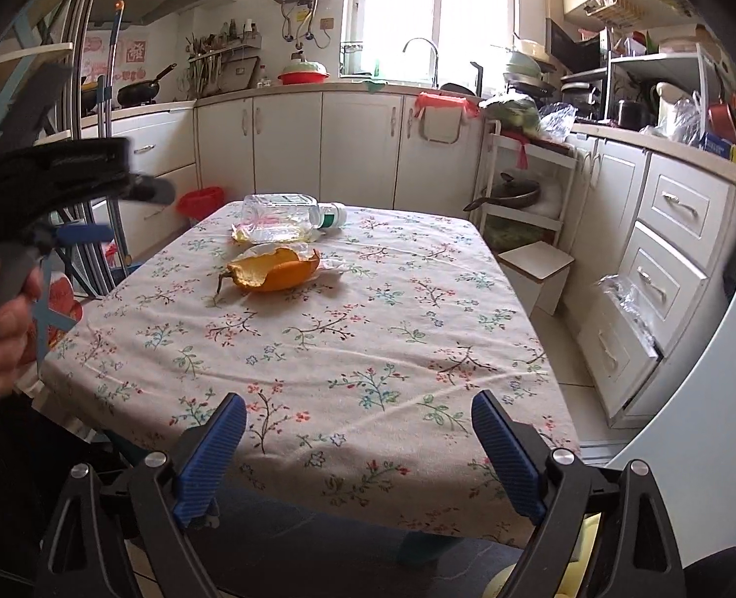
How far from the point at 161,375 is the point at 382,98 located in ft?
4.46

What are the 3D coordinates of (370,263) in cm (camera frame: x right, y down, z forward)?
(0.4, -4.4, 38.0)

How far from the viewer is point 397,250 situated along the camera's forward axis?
41.7 cm

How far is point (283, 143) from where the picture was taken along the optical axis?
131.0 cm

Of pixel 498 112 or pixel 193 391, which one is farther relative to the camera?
pixel 498 112

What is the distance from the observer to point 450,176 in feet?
4.18

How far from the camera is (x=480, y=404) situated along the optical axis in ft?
0.34

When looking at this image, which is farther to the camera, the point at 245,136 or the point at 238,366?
the point at 245,136

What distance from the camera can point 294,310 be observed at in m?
0.29

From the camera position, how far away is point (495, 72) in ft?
4.21

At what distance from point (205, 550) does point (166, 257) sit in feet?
1.72

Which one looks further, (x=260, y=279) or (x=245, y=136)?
(x=245, y=136)

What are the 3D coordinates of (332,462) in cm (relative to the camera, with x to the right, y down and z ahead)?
(-2.1, 9.4, 15.7)

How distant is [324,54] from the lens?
4.654 feet

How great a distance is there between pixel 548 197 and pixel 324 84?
110.1cm

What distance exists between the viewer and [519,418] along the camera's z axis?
0.18 meters

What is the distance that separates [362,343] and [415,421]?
0.284 ft

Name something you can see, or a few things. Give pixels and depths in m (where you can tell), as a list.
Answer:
- orange peel [273, 272]: 0.291 m
- clear plastic bottle [284, 216]
- table [359, 339]: 0.255 m
